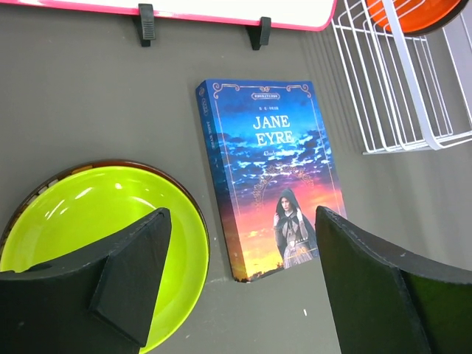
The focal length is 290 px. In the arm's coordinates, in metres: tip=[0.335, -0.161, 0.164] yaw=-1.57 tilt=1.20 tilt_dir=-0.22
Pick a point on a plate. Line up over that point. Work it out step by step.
Plate: pixel (94, 199)
Spot straight below the gripper: (167, 233)
Offset right in the image ~ -0.067 m
Offset up in the image ~ 0.025 m
Image right, in the arm's axes = (cos(yaw), sin(yaw)) = (cos(-1.57), sin(-1.57)) = (0.001, -1.000)
Image up, in the arm's axes = (-sin(yaw), cos(yaw)) = (1.000, 0.001)
Move = offset right * image right + offset up * image up = -0.067 * (0.001, -1.000) + 0.025 * (1.000, 0.001) = (0.025, 0.067) m
Target = tip + move = (0.335, -0.161) + (0.025, 0.067) = (0.360, -0.094) m
Distance to move = sqrt(0.025**2 + 0.067**2) = 0.072 m
Lined up before the move (within 0.02 m)? 0.072 >= 0.02, so no
